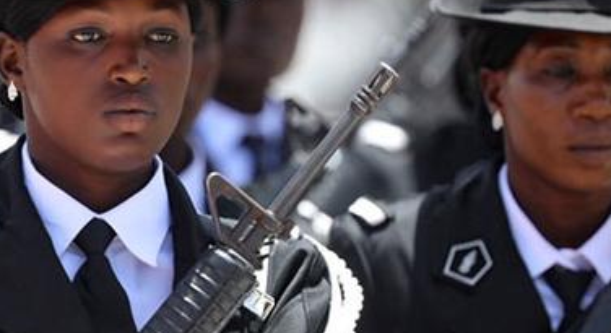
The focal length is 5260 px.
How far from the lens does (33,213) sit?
35.4 ft

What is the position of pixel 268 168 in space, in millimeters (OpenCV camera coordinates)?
(-138, 6, 19812)

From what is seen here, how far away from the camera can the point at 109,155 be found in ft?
35.4

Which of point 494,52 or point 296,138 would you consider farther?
point 296,138

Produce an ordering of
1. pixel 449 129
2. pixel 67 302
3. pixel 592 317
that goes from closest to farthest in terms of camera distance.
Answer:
pixel 67 302
pixel 592 317
pixel 449 129

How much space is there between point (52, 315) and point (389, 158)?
28.4ft

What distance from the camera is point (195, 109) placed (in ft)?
56.9

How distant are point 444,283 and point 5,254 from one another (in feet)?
10.0

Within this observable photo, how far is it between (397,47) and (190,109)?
17.0 ft

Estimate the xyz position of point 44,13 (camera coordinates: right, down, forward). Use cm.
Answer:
(-54, -32, 1088)

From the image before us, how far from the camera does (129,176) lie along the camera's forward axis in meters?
11.1

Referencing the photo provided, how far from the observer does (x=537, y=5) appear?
45.5ft

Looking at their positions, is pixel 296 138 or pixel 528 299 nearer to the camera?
pixel 528 299

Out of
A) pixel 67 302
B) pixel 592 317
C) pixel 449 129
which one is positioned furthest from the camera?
pixel 449 129

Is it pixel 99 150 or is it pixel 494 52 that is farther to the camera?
pixel 494 52

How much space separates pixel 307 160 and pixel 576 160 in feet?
9.60

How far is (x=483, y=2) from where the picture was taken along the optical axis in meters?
14.2

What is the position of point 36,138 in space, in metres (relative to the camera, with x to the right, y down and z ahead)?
(-0.57, -0.06, 11.08)

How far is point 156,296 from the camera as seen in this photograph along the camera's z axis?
10802 mm

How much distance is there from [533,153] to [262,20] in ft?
21.9

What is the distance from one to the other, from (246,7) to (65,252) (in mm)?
9439

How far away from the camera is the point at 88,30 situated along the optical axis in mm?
10810

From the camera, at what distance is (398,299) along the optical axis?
13.6 meters
